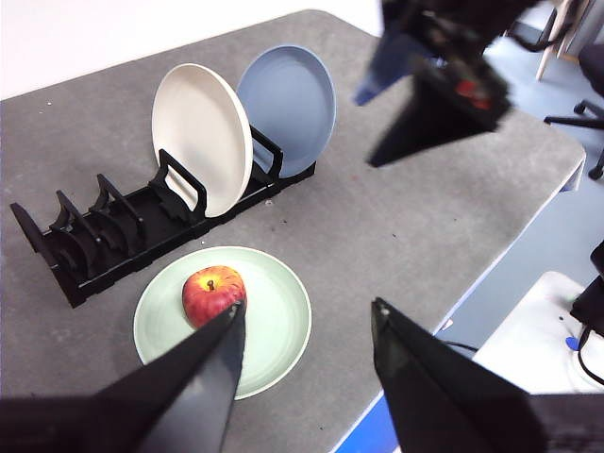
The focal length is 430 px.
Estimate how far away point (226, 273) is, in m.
0.48
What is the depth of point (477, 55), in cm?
25.3
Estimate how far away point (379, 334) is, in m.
0.12
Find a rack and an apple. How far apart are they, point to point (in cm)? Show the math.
Rack: pixel (91, 249), depth ≈ 53.3 cm
Apple: pixel (212, 288), depth ≈ 46.4 cm
Gap across the image ≈ 17.0 cm
Depth gap = 53.3 − 46.4 = 6.9 cm
Total distance = √(gap across the image² + depth gap²) = √(17.0² + 6.9²) = 18.3 cm
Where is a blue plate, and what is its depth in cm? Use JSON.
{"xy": [286, 92], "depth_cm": 65.9}
